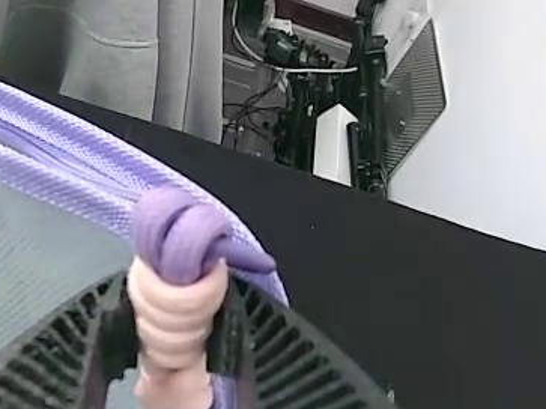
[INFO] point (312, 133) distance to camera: 151.0 centimeters.
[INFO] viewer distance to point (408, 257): 52.3 centimeters.
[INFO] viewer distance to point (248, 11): 178.8 centimeters.
